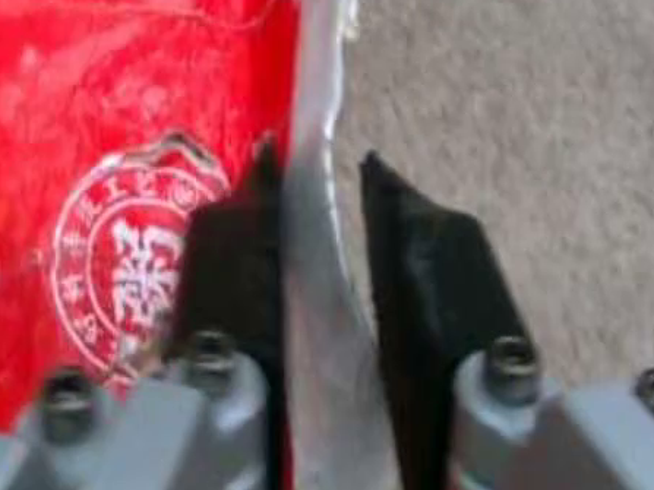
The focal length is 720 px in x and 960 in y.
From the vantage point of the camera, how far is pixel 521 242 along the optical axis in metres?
0.248

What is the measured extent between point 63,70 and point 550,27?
209 mm

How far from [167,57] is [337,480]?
3.68 inches

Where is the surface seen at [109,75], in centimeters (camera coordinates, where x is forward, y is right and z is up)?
(17.2, -5.5, 3.2)

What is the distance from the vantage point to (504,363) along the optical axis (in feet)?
0.283

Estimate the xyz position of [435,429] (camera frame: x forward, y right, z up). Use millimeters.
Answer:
(93, 13, -17)

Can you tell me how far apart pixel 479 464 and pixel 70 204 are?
107 mm

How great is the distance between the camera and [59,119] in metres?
0.164

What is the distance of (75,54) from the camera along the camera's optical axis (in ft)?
0.561

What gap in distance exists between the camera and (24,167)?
15.8 centimetres

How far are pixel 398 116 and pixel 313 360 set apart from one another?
0.423 ft

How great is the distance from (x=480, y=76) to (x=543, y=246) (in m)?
0.054

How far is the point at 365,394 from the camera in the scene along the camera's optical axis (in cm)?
12.7

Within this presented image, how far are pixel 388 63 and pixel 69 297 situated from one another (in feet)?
0.464

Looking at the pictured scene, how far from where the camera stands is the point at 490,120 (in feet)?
0.868

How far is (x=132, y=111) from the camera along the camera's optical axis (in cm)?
17.0

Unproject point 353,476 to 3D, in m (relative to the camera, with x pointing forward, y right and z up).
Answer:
(0.132, 0.004, -0.032)

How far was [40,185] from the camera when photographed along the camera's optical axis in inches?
6.20
